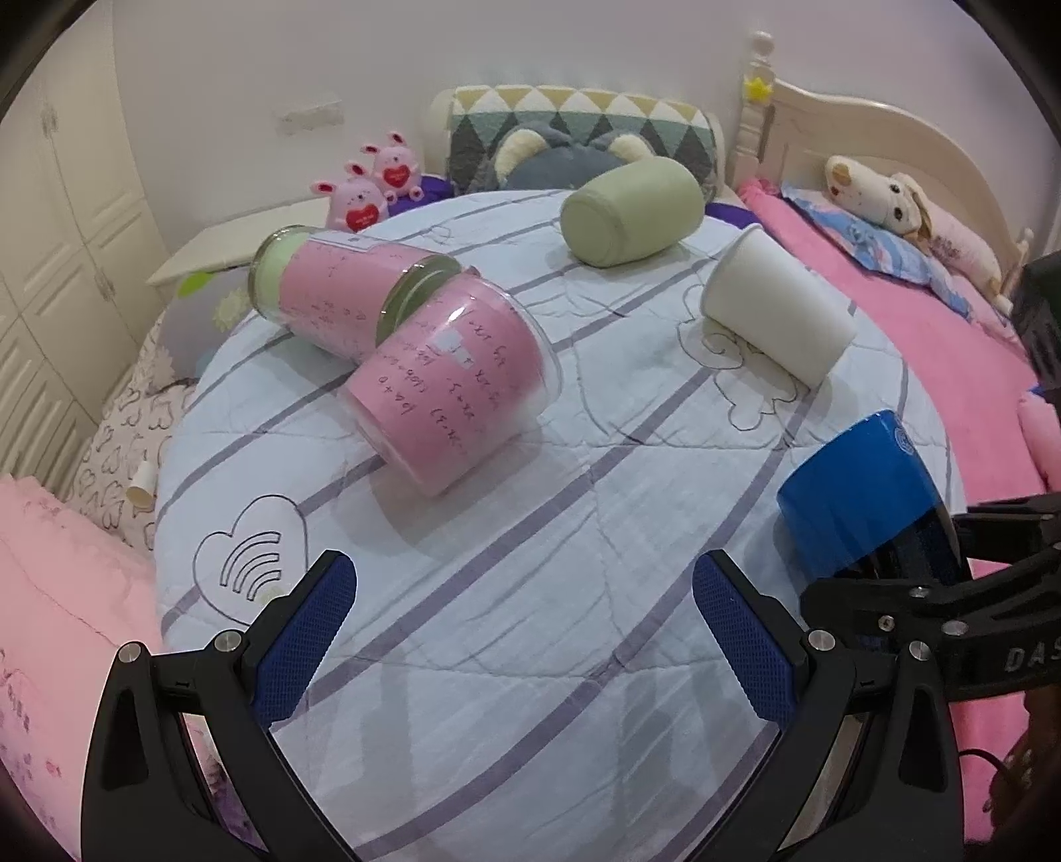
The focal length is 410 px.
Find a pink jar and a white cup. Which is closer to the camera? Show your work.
Pink jar: at (469, 369), depth ≈ 13.8 cm
White cup: at (760, 292), depth ≈ 18.8 cm
Compare the depths: 13.8 < 18.8
Closer: pink jar
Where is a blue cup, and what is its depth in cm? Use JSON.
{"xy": [863, 510], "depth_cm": 10.0}
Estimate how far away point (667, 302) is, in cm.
25.5
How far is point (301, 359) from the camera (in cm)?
21.8
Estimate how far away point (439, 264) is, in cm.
17.1
